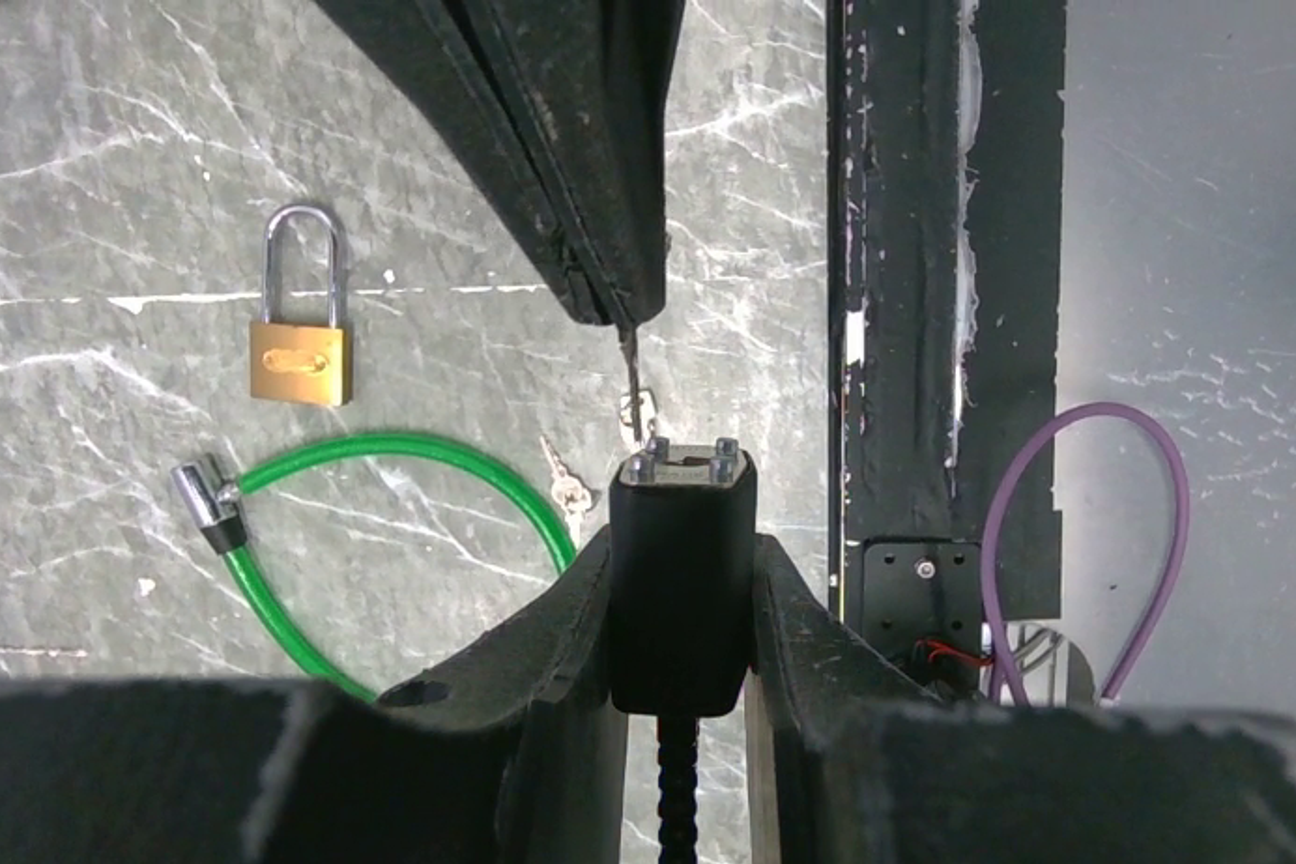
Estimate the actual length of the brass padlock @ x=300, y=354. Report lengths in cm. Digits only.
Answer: 11.5
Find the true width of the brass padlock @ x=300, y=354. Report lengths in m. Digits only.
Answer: 0.053
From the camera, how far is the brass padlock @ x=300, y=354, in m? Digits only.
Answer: 0.468
